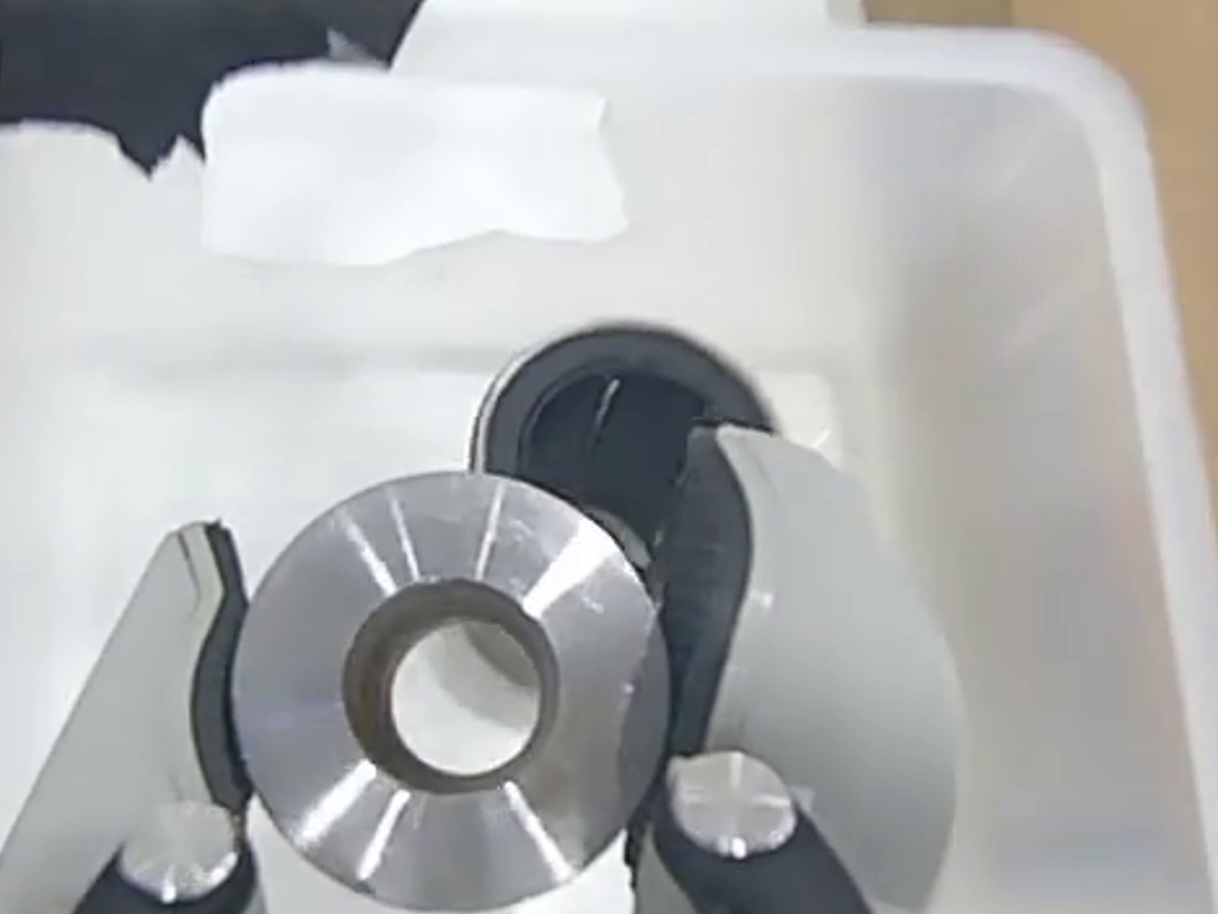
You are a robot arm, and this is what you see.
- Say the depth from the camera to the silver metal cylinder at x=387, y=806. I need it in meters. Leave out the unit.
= 0.106
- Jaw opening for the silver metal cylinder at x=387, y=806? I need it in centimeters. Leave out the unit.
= 3.8
